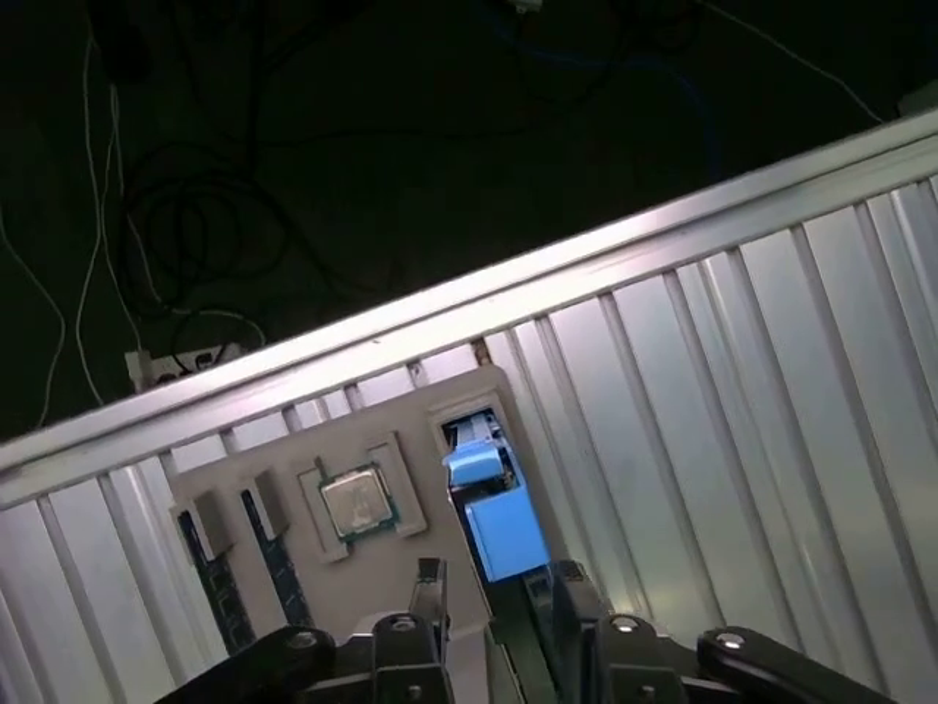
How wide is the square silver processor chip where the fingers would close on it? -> 34 mm
